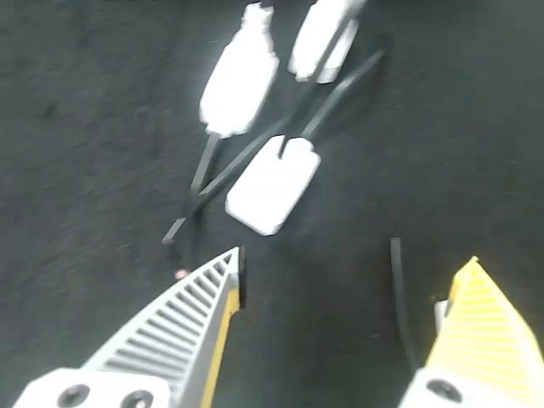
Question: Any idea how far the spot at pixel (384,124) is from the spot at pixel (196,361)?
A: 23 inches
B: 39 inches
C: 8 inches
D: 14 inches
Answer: C

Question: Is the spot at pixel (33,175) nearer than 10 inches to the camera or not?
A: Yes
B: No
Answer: A

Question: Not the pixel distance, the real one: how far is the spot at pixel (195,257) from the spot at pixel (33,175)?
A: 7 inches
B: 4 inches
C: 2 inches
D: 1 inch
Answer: B

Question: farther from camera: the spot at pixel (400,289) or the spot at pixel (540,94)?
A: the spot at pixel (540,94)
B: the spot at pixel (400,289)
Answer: A

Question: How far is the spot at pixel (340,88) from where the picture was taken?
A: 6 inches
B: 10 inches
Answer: B

